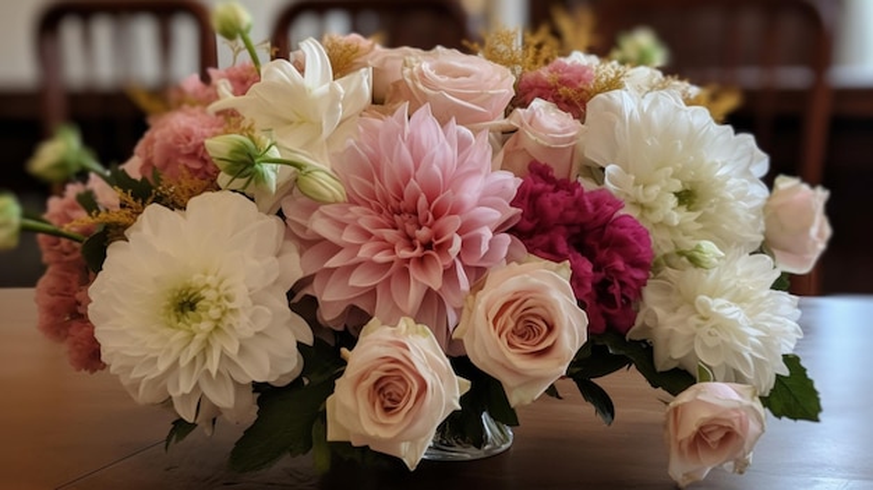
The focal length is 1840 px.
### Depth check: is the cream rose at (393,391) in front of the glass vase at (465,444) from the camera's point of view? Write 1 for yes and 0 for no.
1

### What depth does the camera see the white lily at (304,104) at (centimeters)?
104.6cm.

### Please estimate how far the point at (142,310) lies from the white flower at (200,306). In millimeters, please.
36mm.

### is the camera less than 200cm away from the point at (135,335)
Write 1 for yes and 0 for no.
1

